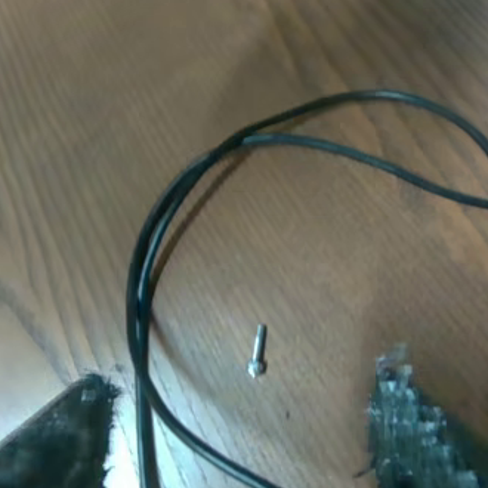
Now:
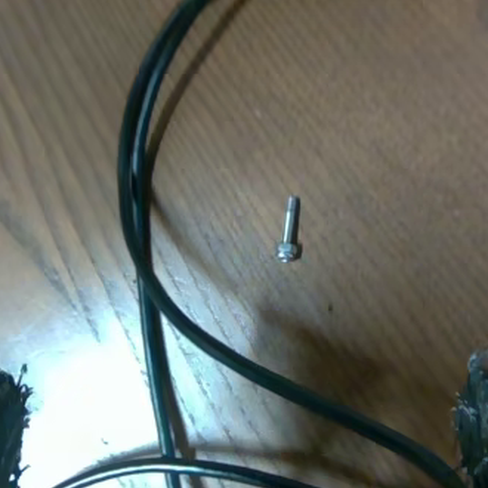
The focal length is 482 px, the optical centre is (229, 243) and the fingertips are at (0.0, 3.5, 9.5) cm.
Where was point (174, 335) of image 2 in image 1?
[162, 432]
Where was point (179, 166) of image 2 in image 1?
[174, 294]
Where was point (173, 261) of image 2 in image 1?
[165, 370]
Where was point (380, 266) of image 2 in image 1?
[326, 383]
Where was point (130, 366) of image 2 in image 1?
[124, 458]
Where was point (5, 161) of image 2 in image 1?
[34, 280]
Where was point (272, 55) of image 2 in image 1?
[250, 213]
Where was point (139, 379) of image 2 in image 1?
[131, 469]
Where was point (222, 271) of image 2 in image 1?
[204, 381]
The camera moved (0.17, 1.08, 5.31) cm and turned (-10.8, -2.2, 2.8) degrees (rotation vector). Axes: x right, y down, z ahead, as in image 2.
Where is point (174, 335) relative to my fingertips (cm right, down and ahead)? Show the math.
In image 1: (162, 432)
Lens distortion: small
Without the rotation = (162, 432) rotated by (10.8, 2.2, -2.8) degrees = (190, 335)
Shift in x = 190 - 174 = 16 px
Pixels from centre = 190 - 229 = -39 px
Depth = (focal length × move right - pixels from centre × move ahead) / shift = (482 × 0.17 - (-39) × 5.31) / 16 = (81.94 - (-207.09)) / 16 = 289.03 / 16 = 18.1 cm
Right of the camera = (x - centre x) × depth / focal length = (174 - 229) × 18.1 / 482 = -2.1 cm
Down from the camera = (y - centre y) × depth / focal length = (335 - 243) × 18.1 / 482 = 3.5 cm
Offset = (right, down, depth) - fingertips = (-2.1, 3.5, 18.1) - (0.0, 3.5, 9.5) = (-2.1, 0.0, 8.6) cm
Is that point where the fingertips would close? no
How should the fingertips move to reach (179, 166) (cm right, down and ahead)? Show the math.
In image 1: (174, 294)
Lens distortion: small
Without the rotation = (174, 294) rotated by (10.8, 2.2, -2.8) degrees = (193, 205)
Shift in y = 205 - 166 = 39 px
Pixels from centre = 205 - 243 = -38 px
Depth = (focal length × move down - pixels from centre × move ahead) / shift = (482 × 1.08 - (-38) × 5.31) / 39 = (520.56 - (-201.78)) / 39 = 722.34 / 39 = 18.5 cm
Right of the camera = (x - centre x) × depth / focal length = (179 - 229) × 18.5 / 482 = -1.9 cm
Down from the camera = (y - centre y) × depth / focal length = (166 - 243) × 18.5 / 482 = -3.0 cm
Offset = (right, down, depth) - fingertips = (-1.9, -3.0, 18.5) - (0.0, 3.5, 9.5) = (-1.9, -6.5, 9.0) cm
Is that point where the fingertips would close? no
